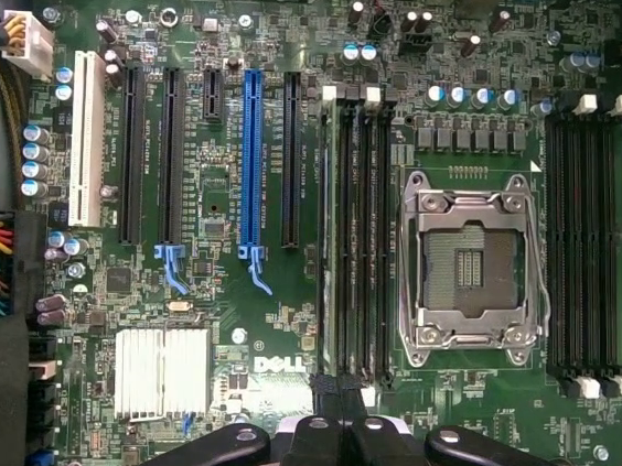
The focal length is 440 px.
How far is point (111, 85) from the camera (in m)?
0.227
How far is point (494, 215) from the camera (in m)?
0.230
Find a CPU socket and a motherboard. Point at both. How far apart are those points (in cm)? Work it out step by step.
CPU socket: pixel (469, 280), depth ≈ 23.2 cm
Motherboard: pixel (286, 192), depth ≈ 22.8 cm
Difference across the image ≈ 10.8 cm
Depth difference = 23.2 - 22.8 = 0.4 cm
Total distance = √(difference across the image² + depth difference²) = √(10.8² + 0.4²) = 10.8 cm
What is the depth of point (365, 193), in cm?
23.1
